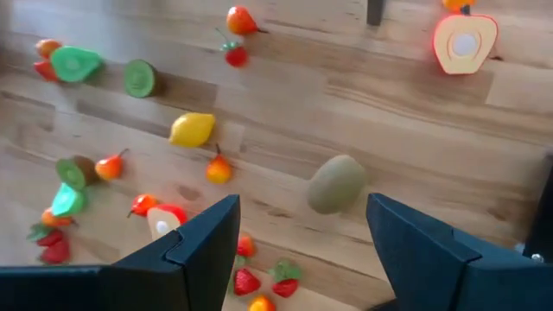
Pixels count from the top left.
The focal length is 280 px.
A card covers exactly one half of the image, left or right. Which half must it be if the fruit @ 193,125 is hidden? Left
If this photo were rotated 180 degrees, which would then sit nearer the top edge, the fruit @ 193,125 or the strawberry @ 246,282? The strawberry
